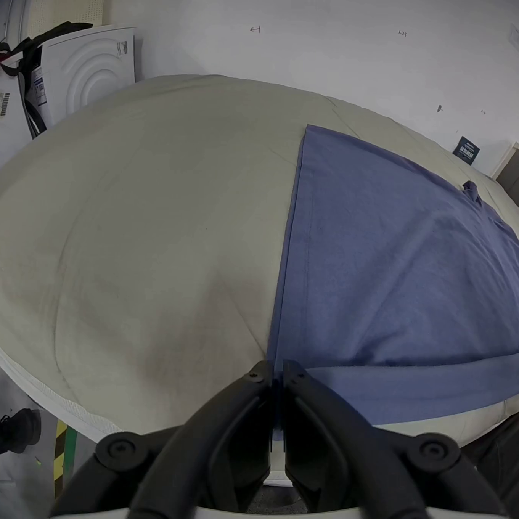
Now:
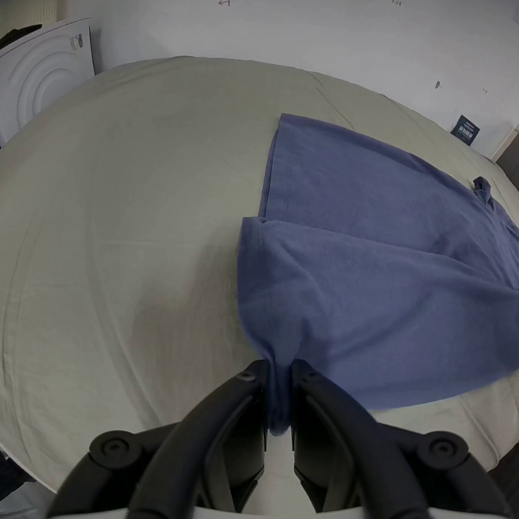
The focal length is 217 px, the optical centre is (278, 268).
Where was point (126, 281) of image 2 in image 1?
[205, 202]
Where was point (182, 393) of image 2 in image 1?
[243, 267]
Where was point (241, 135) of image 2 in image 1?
[280, 136]
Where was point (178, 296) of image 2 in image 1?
[244, 212]
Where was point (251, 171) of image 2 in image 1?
[289, 157]
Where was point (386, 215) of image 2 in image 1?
[383, 192]
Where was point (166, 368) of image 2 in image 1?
[233, 251]
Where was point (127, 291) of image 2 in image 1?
[206, 207]
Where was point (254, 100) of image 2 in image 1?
[285, 115]
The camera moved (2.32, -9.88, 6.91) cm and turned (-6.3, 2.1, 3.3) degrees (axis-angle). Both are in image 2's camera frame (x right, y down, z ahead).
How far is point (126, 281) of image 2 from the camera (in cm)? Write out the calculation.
Same point in image 1: (205, 202)
Lens distortion: too large to triangulate
Depth by eye ≈ 13.7 cm
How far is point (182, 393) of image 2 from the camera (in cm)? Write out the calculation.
Same point in image 1: (243, 267)
Lens distortion: too large to triangulate
Depth by eye ≈ 11.4 cm
